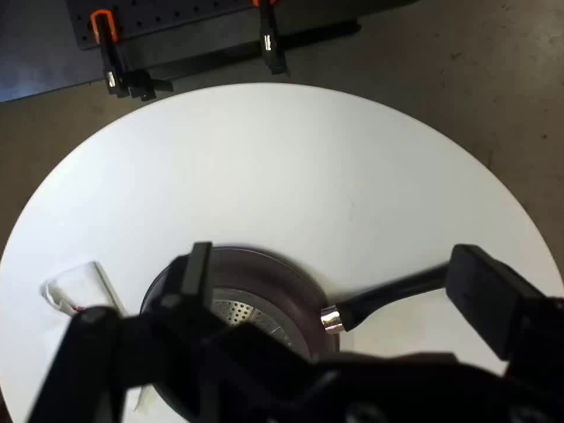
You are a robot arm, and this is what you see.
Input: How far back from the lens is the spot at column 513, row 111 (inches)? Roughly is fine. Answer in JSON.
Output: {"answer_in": 49}
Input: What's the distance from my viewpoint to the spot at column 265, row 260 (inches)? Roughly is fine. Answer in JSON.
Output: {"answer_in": 24}
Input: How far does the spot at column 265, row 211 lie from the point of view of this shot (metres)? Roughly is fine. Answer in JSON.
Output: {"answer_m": 0.62}
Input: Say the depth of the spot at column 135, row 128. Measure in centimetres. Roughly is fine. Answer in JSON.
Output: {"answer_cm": 60}
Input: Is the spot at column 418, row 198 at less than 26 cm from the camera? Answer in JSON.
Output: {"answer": false}
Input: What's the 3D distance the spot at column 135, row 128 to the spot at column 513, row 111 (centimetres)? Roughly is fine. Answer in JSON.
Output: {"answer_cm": 107}
